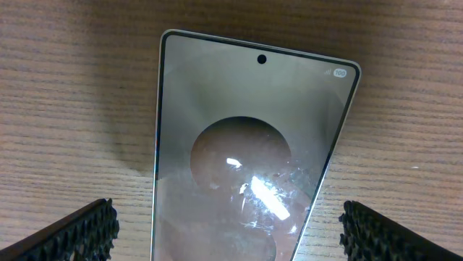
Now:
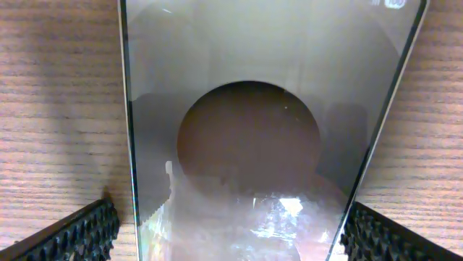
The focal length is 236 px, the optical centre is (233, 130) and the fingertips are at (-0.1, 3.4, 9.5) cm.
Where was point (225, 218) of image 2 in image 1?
[220, 212]
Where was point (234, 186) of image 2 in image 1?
[229, 188]
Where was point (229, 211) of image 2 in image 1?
[224, 207]
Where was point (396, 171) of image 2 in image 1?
[348, 182]
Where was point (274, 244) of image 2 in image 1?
[257, 234]
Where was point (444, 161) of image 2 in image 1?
[382, 176]
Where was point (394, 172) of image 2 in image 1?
[347, 183]
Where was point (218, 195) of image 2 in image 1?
[216, 195]
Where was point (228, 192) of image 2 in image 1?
[224, 192]
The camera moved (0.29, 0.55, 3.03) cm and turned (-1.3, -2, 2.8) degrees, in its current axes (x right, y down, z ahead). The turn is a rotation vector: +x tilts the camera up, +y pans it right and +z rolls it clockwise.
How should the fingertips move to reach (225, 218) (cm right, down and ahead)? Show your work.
Match in image 1: (220, 212)
Lens distortion: small
Corrected for the turn = (220, 212) rotated by (1.3, 2, -2.8) degrees = (232, 206)
Disparity in y = 206 - 218 = -12 px
Pixels from centre = 206 - 130 = 76 px
Depth = (focal length * move down - pixels from centre * move ahead) / disparity = (236 * 0.55 - 76 * 3.03) / (-12) = (129.8 - 230.28) / (-12) = -100.48 / (-12) = 8.4 cm
Right of the camera = (x - centre x) * depth / focal length = (225 - 233) * 8.4 / 236 = -0.3 cm
Down from the camera = (y - centre y) * depth / focal length = (218 - 130) * 8.4 / 236 = 3.1 cm
Offset = (right, down, depth) - fingertips = (-0.3, 3.1, 8.4) - (-0.1, 3.4, 9.5) = (-0.2, -0.3, -1.1) cm
Between the fingers? yes
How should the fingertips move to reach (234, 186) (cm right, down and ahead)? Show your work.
Match in image 1: (229, 188)
Lens distortion: small
Corrected for the turn = (229, 188) rotated by (1.3, 2, -2.8) degrees = (240, 182)
Disparity in x = 240 - 234 = 6 px, too small to triangulate
Estimated depth ≈ 8.7 cm
Right of the camera = (x - centre x) * depth / focal length = (234 - 233) * 8.7 / 236 = 0.0 cm
Down from the camera = (y - centre y) * depth / focal length = (186 - 130) * 8.7 / 236 = 2.1 cm
Offset = (right, down, depth) - fingertips = (0.0, 2.1, 8.7) - (-0.1, 3.4, 9.5) = (0.1, -1.3, -0.8) cm
Between the fingers? maybe
